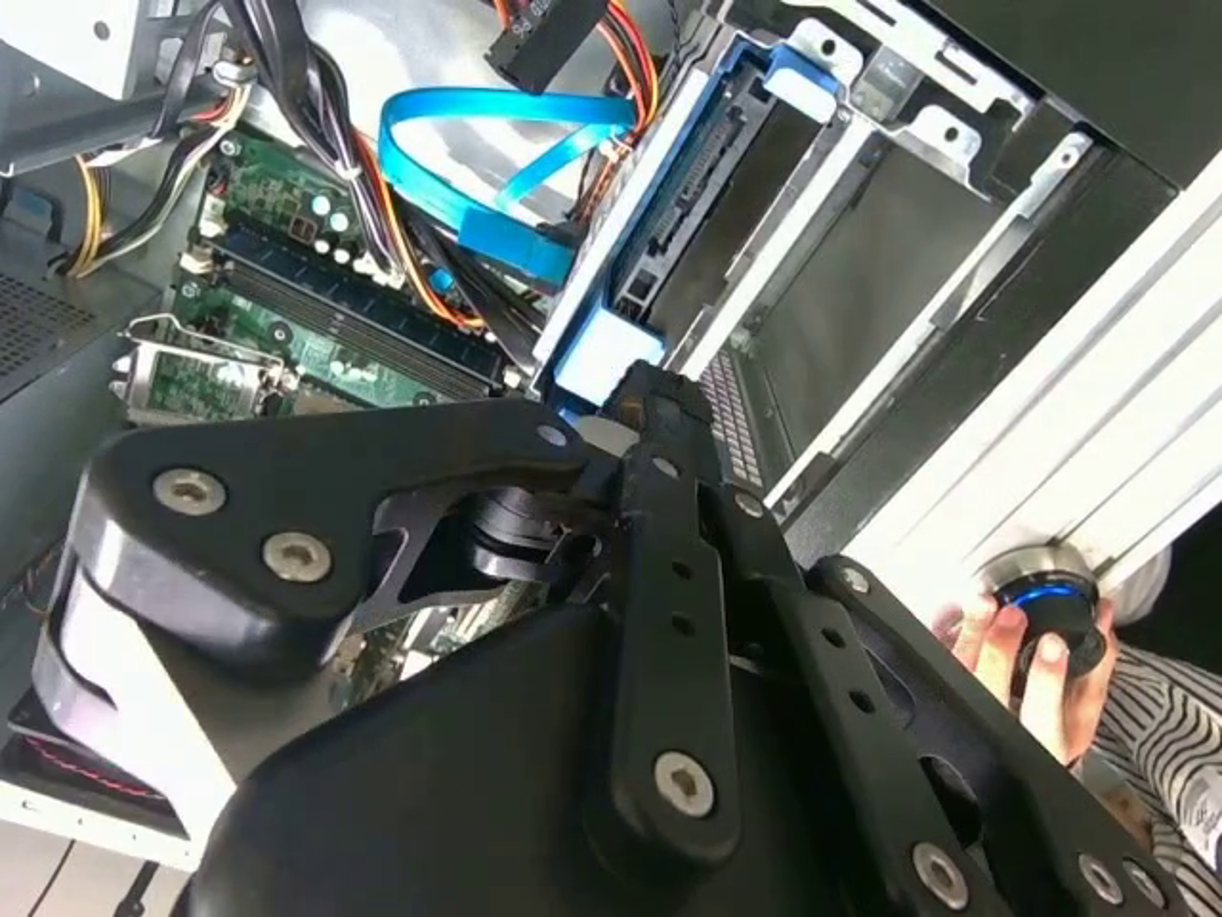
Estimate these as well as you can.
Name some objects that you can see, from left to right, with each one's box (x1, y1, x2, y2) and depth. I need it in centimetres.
- black cable bundle: [95, 130, 212, 260]; 32.4 cm
- green motherboard: [141, 277, 447, 420]; 37.2 cm
- black cable bundle: [149, 0, 220, 139]; 23.8 cm
- green motherboard: [214, 134, 365, 256]; 32.3 cm
- blue flat cable: [378, 88, 634, 285]; 15.9 cm

